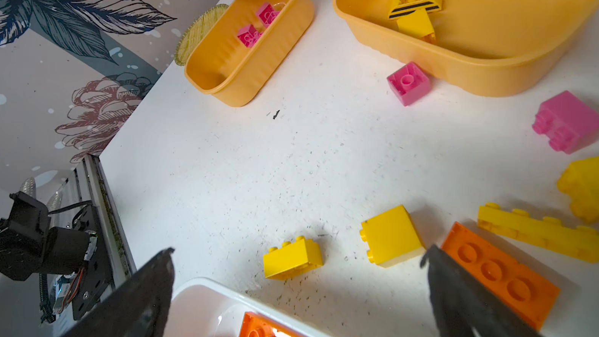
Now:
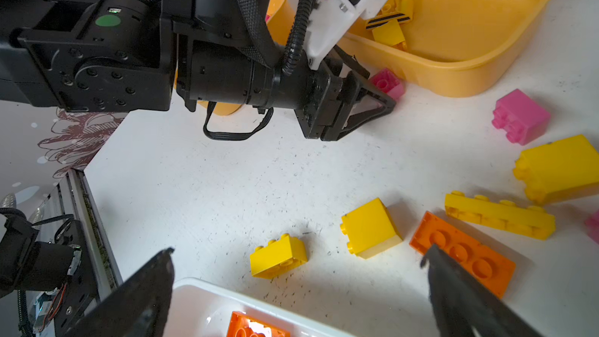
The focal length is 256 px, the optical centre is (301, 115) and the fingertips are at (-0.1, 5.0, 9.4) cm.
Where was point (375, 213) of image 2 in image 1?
[398, 221]
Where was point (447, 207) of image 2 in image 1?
[480, 220]
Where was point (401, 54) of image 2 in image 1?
[429, 47]
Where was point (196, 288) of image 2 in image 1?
[204, 288]
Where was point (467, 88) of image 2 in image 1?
[504, 88]
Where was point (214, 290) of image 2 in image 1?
[222, 291]
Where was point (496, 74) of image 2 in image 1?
[538, 73]
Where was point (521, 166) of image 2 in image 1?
[568, 178]
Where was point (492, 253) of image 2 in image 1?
[531, 273]
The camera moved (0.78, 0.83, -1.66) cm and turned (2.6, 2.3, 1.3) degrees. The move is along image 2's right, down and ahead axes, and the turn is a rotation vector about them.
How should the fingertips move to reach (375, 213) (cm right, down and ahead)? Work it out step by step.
In image 1: (398, 221)
Lens distortion: small
Without the rotation = (398, 221) rotated by (-2.6, -2.3, -1.3) degrees = (391, 231)
Disparity in y = 231 - 213 = 18 px
Pixels from centre = 231 - 115 = 116 px
Depth = (focal length * move down - pixels from centre * move ahead) / disparity = (256 * 0.83 - 116 * (-1.66)) / 18 = (212.48 - (-192.56)) / 18 = 405.04 / 18 = 22.5 cm
Right of the camera ~ 6.5 cm
Down from the camera ~ 8.1 cm
From the fingertips = (right, down, depth) - fingertips = (6.5, 8.1, 22.5) - (-0.1, 5.0, 9.4) = (6.6, 3.1, 13.1) cm
If I closed now, would that point be between the fingertips? no
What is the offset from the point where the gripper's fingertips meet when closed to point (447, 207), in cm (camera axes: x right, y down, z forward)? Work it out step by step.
In image 1: (480, 220)
Lens distortion: small
Without the rotation = (480, 220) rotated by (-2.6, -2.3, -1.3) degrees = (471, 227)
Disparity in x = 471 - 447 = 24 px
Pixels from centre = 471 - 301 = 170 px
Depth = (focal length * move right - pixels from centre * move ahead) / disparity = (256 * 0.78 - 170 * (-1.66)) / 24 = (199.68 - (-282.2)) / 24 = 481.88 / 24 = 20.1 cm
Right of the camera ~ 11.5 cm
Down from the camera ~ 6.7 cm
From the fingertips = (right, down, depth) - fingertips = (11.5, 6.7, 20.1) - (-0.1, 5.0, 9.4) = (11.6, 1.7, 10.7) cm
If I closed now, would that point be between the fingertips? no
